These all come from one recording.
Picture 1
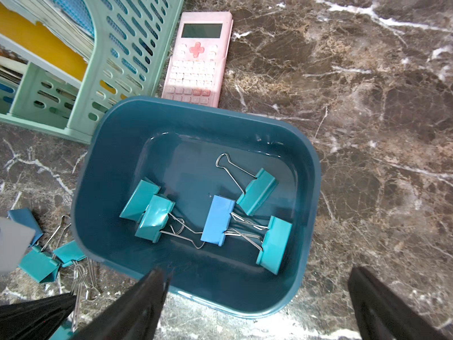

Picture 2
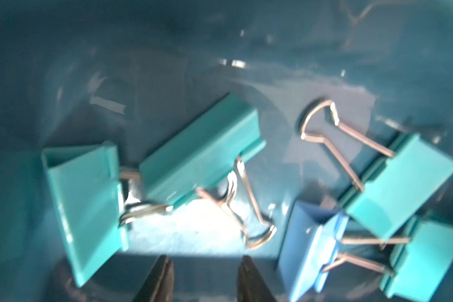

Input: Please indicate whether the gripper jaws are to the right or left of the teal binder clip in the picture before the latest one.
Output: Right
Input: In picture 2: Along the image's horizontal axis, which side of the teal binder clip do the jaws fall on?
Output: Left
